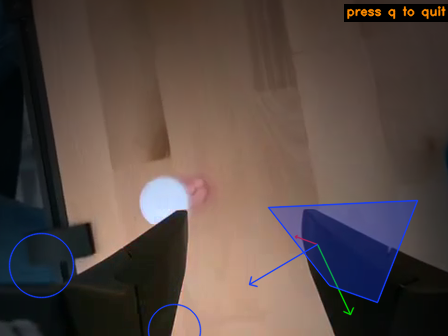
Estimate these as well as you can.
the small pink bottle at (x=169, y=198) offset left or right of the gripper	3.4 centimetres to the left
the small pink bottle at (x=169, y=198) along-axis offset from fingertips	4.2 centimetres
